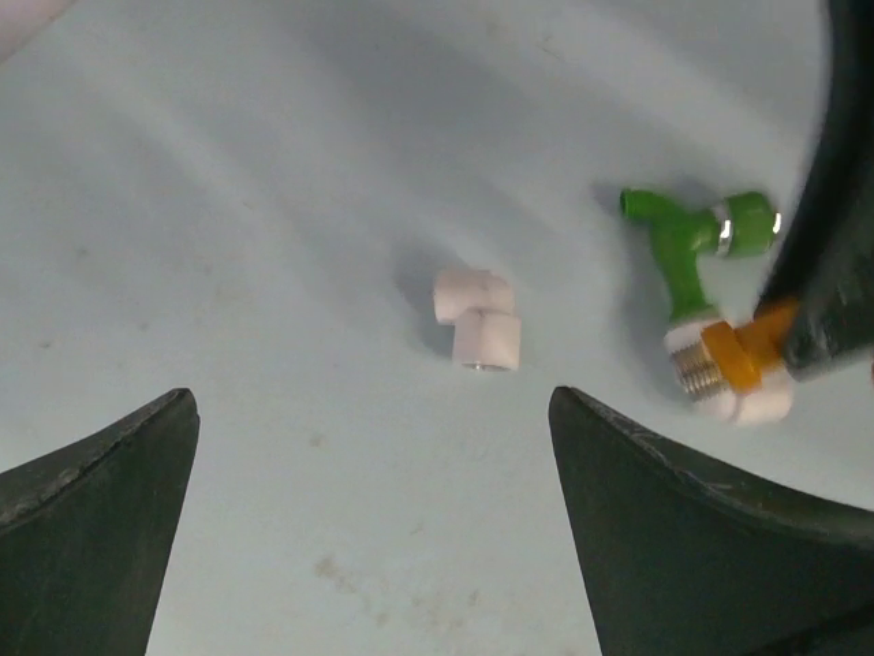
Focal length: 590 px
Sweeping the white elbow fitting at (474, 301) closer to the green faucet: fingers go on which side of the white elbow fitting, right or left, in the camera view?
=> left
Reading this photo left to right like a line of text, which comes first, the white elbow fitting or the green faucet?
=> the white elbow fitting
